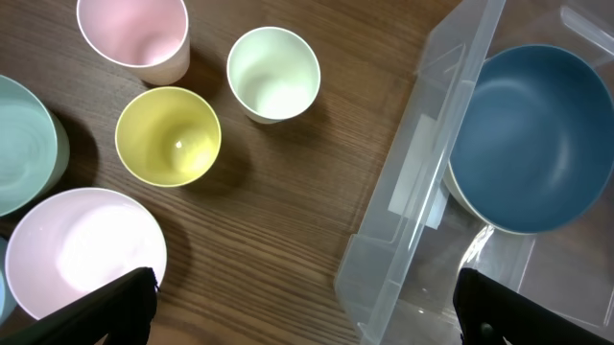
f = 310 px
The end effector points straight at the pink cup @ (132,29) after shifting 16.6 cm to the left and 6.6 cm up.
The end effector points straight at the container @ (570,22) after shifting 26.9 cm to the right and 7.2 cm up.
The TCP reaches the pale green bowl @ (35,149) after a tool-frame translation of 25.4 cm to the left, 3.5 cm down and 19.6 cm forward.
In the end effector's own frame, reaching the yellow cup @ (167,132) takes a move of 13.9 cm to the left, 2.7 cm down and 22.3 cm forward.
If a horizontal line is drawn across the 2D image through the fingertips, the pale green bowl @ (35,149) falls above it.
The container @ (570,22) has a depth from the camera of 31.6 cm.
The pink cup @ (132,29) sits 29.3 cm from the camera.
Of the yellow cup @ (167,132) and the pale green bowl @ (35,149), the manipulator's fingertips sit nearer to the yellow cup.
